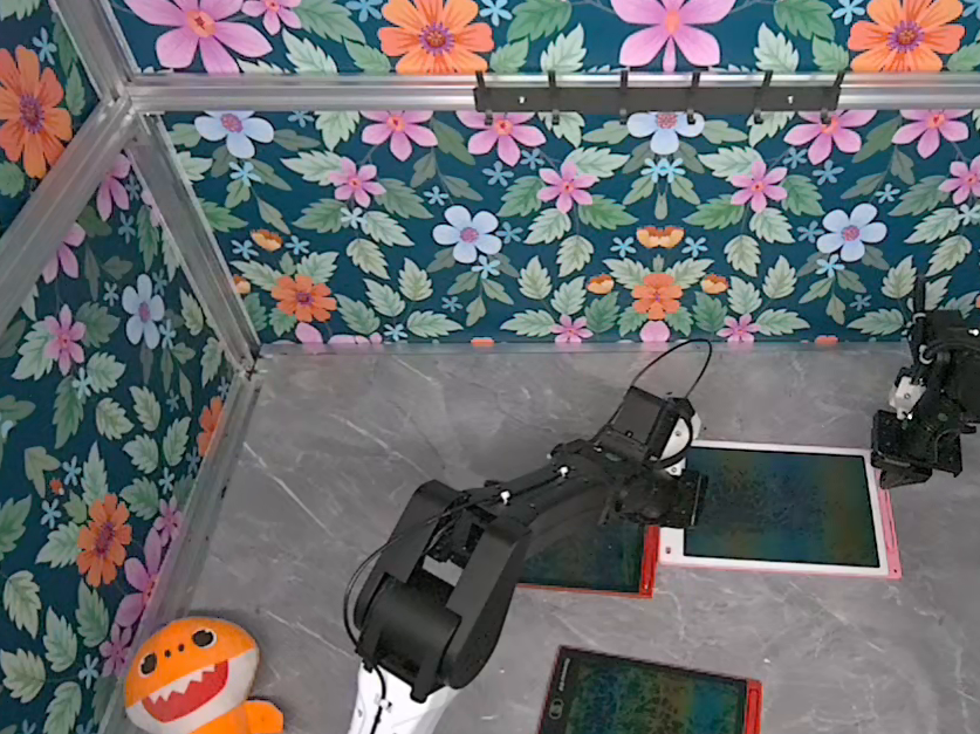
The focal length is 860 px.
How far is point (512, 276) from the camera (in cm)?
117.1
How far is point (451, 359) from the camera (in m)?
1.22
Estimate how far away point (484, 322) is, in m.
1.24
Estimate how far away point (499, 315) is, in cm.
121.9
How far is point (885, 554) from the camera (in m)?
1.01
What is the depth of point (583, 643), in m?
0.95
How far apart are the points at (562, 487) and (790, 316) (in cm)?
61.8
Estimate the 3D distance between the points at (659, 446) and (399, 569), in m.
0.35
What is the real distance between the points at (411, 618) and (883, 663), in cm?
56.4
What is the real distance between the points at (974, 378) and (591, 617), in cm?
47.7
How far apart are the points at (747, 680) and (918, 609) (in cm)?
22.1
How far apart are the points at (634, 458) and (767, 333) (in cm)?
48.0
